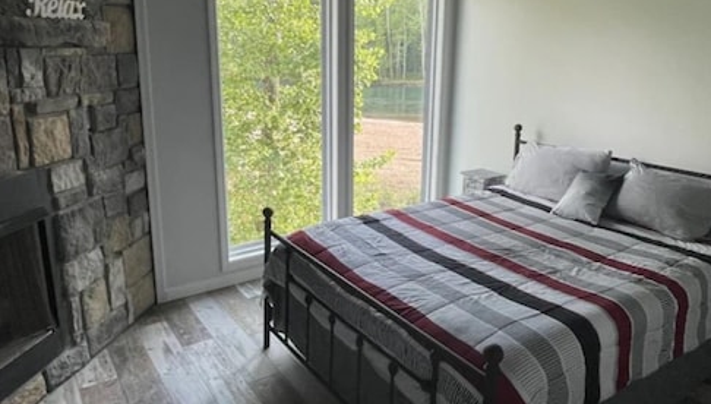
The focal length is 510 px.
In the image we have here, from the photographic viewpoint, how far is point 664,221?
8.87ft

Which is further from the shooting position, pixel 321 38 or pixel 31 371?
pixel 321 38

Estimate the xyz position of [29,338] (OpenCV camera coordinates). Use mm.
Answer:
(-1528, 640, 2358)

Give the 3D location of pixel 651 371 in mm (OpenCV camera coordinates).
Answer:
(1183, 673, 2099)

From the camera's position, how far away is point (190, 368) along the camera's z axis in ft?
8.67

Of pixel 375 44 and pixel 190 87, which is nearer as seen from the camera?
pixel 190 87

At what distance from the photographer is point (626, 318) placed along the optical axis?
1956mm

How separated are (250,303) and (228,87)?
1.44m

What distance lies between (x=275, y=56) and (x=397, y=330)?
7.57ft

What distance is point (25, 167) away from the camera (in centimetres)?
220

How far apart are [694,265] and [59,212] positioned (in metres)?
2.99

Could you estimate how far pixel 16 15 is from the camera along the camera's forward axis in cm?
208

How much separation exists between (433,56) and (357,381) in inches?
118

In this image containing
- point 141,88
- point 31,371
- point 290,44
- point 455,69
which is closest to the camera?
point 31,371

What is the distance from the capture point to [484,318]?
183 centimetres

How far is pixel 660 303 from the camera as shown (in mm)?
2097

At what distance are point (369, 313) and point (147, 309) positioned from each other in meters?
1.83

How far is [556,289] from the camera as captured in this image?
2.08 meters

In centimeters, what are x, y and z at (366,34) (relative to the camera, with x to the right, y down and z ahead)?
(8, -130, 386)

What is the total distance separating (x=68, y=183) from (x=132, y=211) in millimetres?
532

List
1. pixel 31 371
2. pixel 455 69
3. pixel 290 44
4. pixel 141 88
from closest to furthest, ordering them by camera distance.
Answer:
pixel 31 371 < pixel 141 88 < pixel 290 44 < pixel 455 69

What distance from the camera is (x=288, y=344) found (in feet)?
8.50

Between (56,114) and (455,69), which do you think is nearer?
(56,114)
